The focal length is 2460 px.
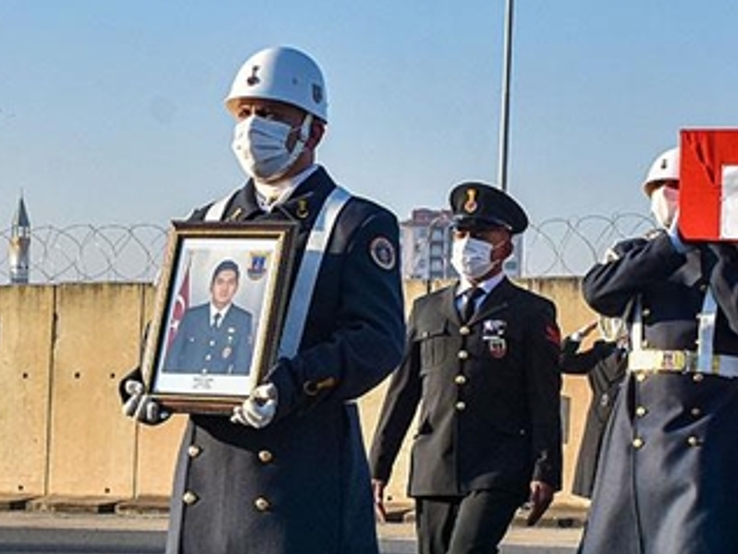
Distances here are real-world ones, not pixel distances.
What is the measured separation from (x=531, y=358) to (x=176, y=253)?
3134mm

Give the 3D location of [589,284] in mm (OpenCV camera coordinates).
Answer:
(773, 25, 8653)

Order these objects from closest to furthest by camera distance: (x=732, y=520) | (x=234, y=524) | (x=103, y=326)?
(x=234, y=524), (x=732, y=520), (x=103, y=326)

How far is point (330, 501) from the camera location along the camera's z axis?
6.20 metres

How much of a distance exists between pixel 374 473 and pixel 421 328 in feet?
2.43

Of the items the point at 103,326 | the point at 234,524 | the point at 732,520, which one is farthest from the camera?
the point at 103,326

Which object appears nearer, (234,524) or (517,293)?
(234,524)

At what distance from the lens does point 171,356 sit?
6.19 meters

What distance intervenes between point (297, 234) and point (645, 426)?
8.61 feet

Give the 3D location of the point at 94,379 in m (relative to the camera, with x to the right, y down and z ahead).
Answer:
(-3.66, 1.37, 32.65)

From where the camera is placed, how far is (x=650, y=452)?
27.7 feet

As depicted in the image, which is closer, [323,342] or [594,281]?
[323,342]

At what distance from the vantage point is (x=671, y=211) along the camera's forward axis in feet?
28.1

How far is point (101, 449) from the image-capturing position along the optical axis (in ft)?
106

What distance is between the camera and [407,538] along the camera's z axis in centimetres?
2461

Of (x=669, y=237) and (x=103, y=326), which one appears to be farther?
(x=103, y=326)

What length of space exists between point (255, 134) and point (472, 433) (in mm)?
2962

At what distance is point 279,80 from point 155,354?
30.1 inches

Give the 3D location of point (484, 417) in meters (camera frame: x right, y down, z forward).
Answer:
(0.43, 0.52, 9.06)

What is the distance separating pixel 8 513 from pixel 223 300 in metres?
25.1

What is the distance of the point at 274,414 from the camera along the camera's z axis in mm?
5932

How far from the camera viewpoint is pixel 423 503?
9.18 meters

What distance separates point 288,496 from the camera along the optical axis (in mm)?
6155
